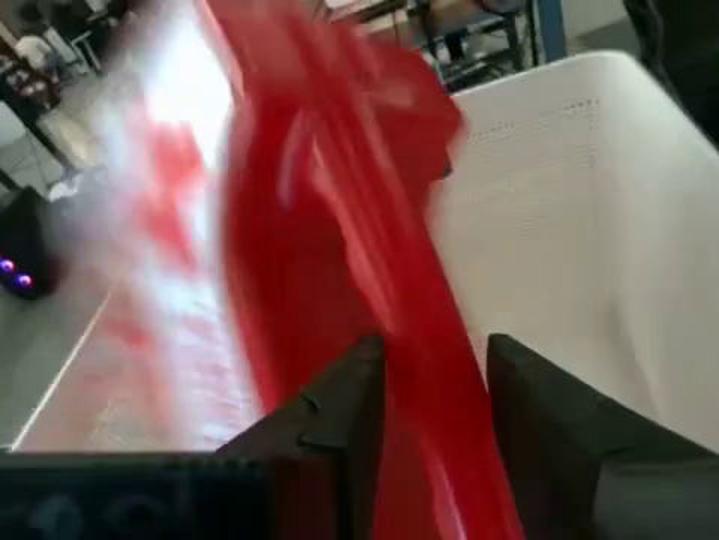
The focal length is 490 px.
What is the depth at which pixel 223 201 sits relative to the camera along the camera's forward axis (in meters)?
0.126

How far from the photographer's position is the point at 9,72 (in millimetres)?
3699

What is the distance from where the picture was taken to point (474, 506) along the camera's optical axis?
99 mm

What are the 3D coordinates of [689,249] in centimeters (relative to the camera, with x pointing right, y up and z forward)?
(13.9, 0.9, 19.2)

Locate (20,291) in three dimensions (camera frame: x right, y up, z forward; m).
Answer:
(-2.026, -0.131, 3.056)

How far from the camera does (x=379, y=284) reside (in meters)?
0.109

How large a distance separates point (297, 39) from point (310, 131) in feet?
0.077

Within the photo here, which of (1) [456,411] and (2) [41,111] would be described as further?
(2) [41,111]

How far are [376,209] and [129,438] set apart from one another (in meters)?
0.206

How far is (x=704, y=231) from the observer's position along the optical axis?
175 millimetres

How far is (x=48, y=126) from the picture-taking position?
12.703 feet

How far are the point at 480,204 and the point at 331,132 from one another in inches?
8.78

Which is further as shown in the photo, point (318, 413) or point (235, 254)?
point (235, 254)

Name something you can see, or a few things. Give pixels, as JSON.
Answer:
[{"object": "blurred red case", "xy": [351, 270]}]

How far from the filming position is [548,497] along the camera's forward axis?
0.072 meters

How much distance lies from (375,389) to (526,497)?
0.032 m

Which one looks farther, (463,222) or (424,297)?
(463,222)

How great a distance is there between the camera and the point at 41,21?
3997 millimetres
